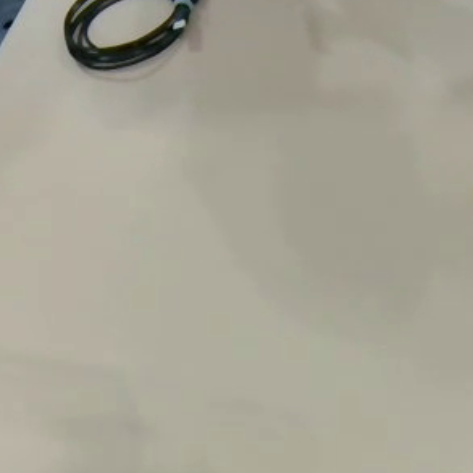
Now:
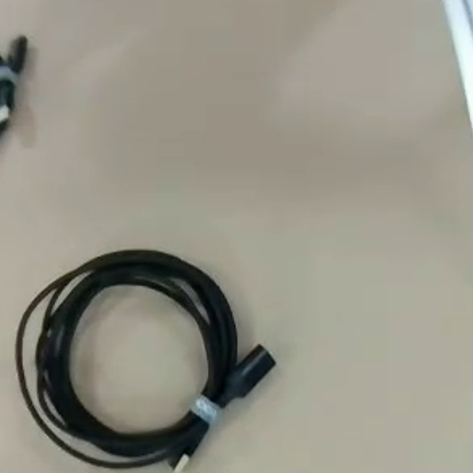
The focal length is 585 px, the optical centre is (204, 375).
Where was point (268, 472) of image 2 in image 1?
[333, 279]
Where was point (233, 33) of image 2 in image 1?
[354, 3]
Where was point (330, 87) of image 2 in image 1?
[418, 47]
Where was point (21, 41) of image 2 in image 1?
out of view
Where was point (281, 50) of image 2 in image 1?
[387, 19]
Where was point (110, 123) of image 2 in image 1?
[257, 45]
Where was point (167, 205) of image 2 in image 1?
[290, 100]
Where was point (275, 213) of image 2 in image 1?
[366, 116]
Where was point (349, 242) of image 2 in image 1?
[416, 141]
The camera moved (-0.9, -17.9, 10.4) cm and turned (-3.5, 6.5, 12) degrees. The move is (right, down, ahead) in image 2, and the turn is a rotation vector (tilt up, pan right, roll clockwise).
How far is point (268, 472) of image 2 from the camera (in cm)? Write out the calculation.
Same point in image 1: (333, 279)
Lens distortion: small
Corrected for the turn = (333, 279) rotated by (3.5, -6.5, -12) degrees = (240, 226)
Parallax in y = 226 - 472 = -246 px
Pixels from centre = 226 - 375 = -149 px
Depth = (focal length * move down - pixels from centre * move ahead) / parallax = (585 * (-17.9) - (-149) * 10.4) / (-246) = (-10471.5 - (-1549.6)) / (-246) = -8921.9 / (-246) = 36.3 cm
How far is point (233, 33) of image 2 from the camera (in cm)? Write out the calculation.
Same point in image 1: (354, 3)
Lens distortion: too large to triangulate
Estimated depth ~ 39.8 cm
